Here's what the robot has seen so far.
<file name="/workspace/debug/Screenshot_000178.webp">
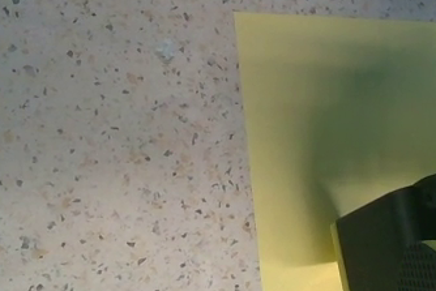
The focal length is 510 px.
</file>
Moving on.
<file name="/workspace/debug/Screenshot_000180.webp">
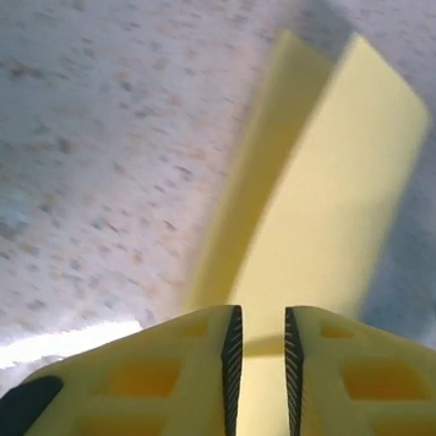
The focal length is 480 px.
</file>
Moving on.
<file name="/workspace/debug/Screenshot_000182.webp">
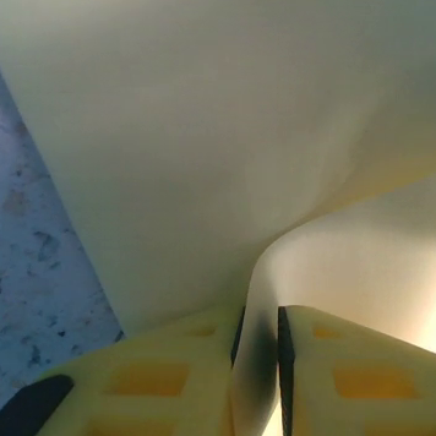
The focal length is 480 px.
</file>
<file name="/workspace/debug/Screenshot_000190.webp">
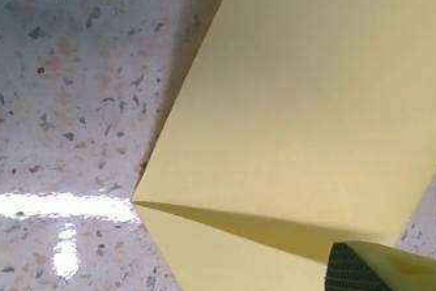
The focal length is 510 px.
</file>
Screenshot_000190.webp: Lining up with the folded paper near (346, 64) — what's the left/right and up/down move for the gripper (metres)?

0.047 right; 0.017 up

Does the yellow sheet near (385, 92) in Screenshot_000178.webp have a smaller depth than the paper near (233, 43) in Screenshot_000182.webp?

nope

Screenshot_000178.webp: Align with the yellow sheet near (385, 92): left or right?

right

